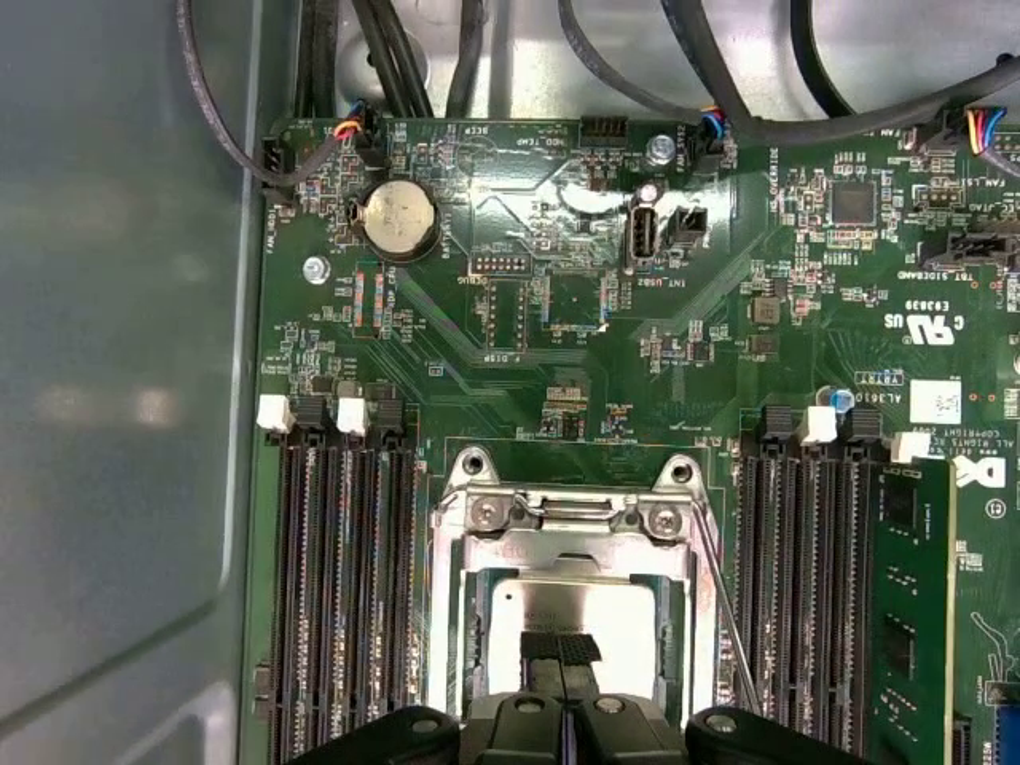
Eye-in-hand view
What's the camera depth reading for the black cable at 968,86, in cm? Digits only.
16
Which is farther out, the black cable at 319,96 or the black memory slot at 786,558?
black cable
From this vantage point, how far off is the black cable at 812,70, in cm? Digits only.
18
